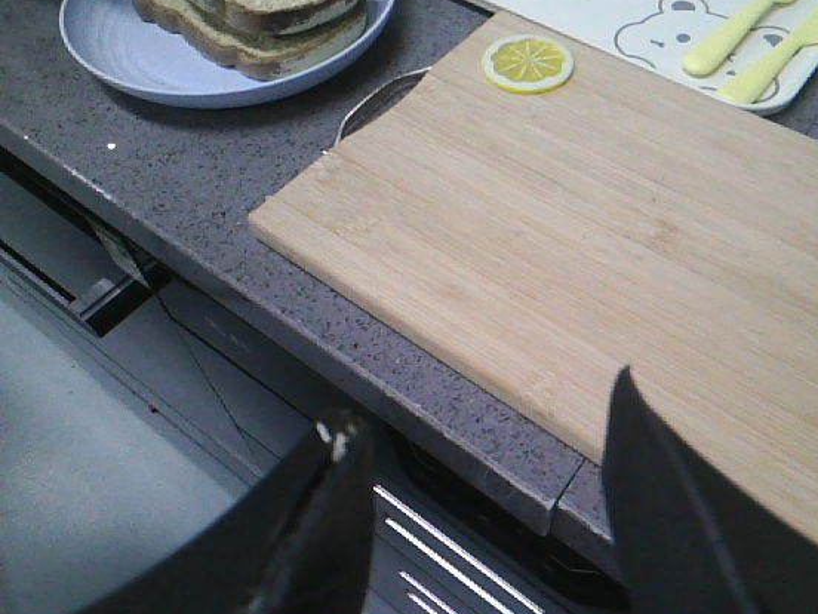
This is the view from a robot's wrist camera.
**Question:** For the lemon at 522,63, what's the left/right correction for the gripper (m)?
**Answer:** 0.027 m right.

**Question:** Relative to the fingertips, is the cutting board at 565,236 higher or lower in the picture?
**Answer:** Higher.

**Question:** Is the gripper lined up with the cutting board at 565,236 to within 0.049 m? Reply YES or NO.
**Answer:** NO.

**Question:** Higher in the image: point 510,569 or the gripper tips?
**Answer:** The gripper tips.

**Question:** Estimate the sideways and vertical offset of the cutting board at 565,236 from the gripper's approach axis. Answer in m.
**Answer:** 0.045 m right; 0.053 m down.

